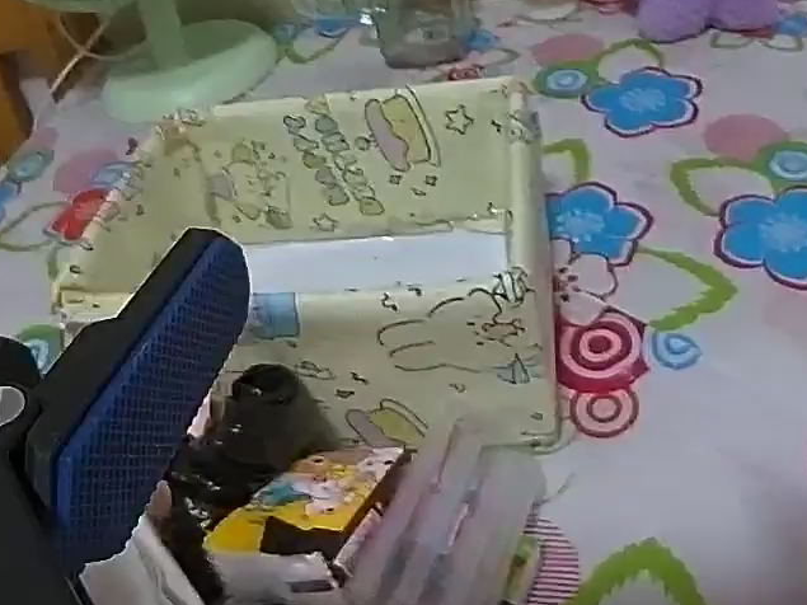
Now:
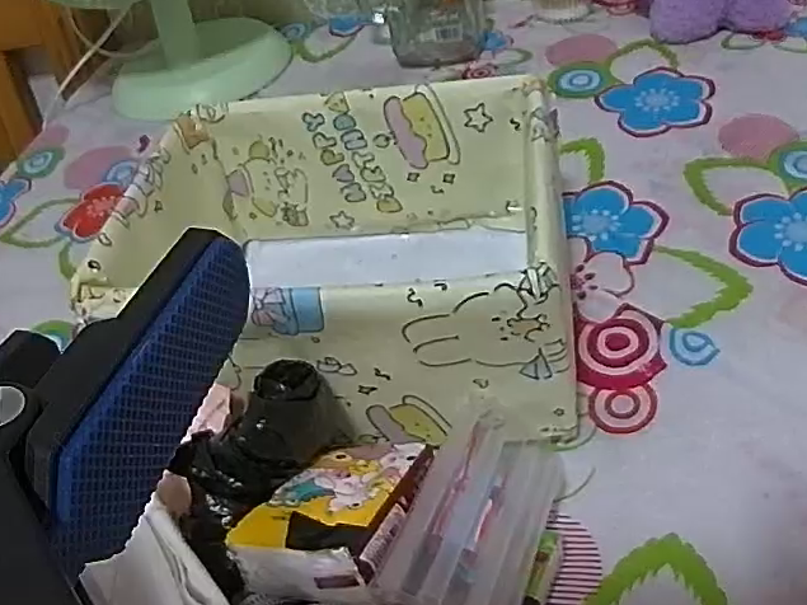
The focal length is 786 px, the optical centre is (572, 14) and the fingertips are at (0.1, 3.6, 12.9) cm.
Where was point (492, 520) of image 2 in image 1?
[467, 524]
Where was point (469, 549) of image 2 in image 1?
[444, 554]
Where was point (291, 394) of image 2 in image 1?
[267, 398]
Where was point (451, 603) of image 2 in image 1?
out of view
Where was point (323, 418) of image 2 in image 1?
[301, 422]
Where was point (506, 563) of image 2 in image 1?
[481, 568]
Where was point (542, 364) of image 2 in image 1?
[518, 368]
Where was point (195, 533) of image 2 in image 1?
[174, 536]
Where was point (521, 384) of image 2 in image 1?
[498, 388]
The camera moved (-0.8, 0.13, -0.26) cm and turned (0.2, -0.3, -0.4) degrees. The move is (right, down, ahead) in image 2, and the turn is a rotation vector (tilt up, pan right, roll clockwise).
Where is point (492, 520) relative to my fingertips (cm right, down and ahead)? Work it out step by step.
In image 1: (467, 524)
Lens distortion: too large to triangulate
Estimated depth: about 21.9 cm
Right of the camera: about -2.6 cm
Down from the camera: about 16.7 cm
Offset = (right, down, depth) - fingertips = (-2.6, 16.7, 21.9) - (0.1, 3.6, 12.9) = (-2.7, 13.1, 9.0) cm
Would closing now pinch that exact spot? no
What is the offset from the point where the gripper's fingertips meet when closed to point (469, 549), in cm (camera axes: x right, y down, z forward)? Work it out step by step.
In image 1: (444, 554)
Lens distortion: too large to triangulate
Estimated depth: about 20.2 cm
Right of the camera: about -3.2 cm
Down from the camera: about 16.7 cm
Offset = (right, down, depth) - fingertips = (-3.2, 16.7, 20.2) - (0.1, 3.6, 12.9) = (-3.3, 13.1, 7.3) cm
Would closing now pinch that exact spot? no
